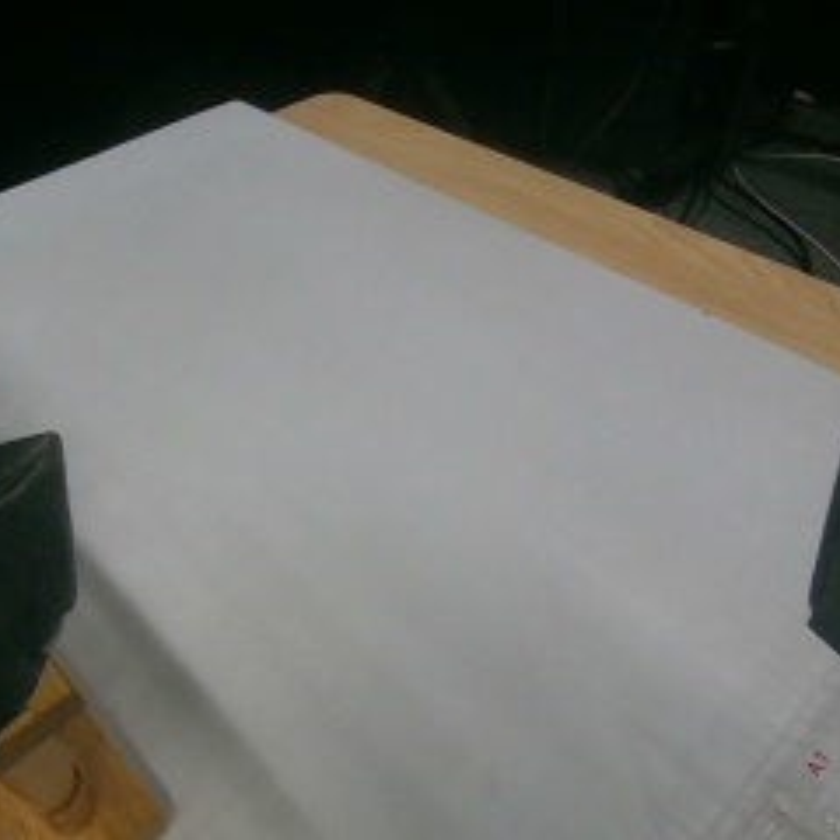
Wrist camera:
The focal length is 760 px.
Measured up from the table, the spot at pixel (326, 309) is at 0.0 cm.
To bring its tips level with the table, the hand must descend 15.1 cm.
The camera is 23.5 cm above the table.
